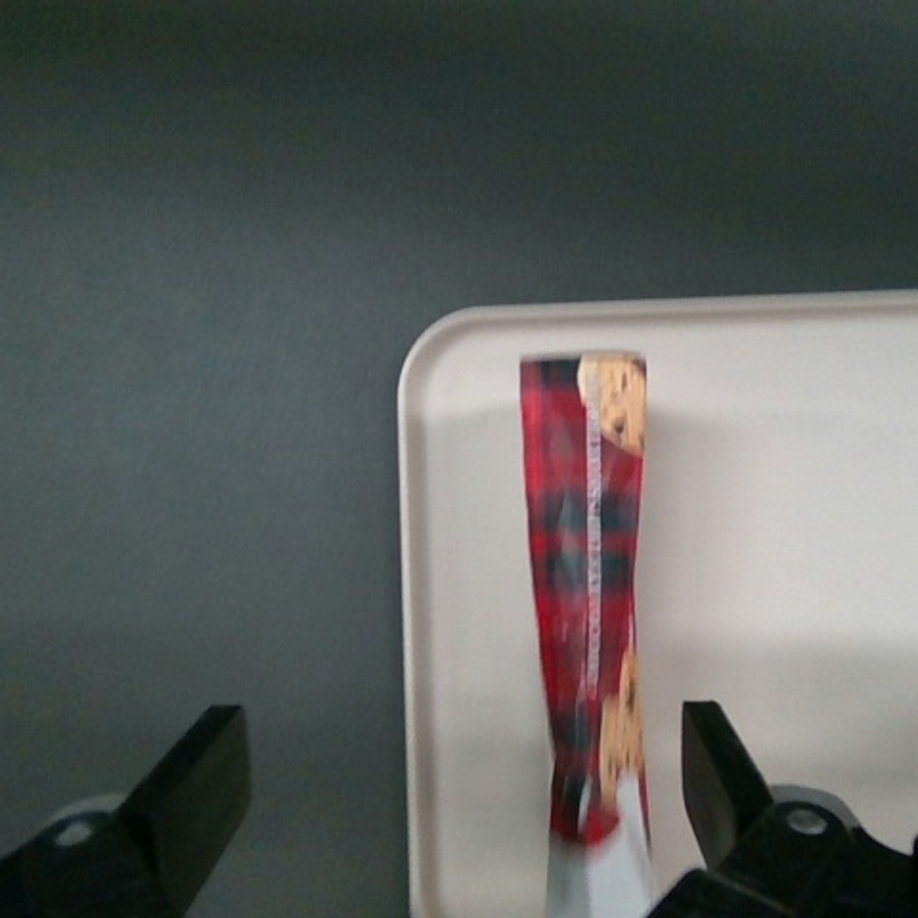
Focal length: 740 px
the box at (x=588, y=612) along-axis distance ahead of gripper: 6 cm
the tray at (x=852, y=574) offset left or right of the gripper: Right 15 cm
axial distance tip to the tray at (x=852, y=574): 14 cm
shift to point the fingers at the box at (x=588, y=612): Right 3 cm, up 0 cm
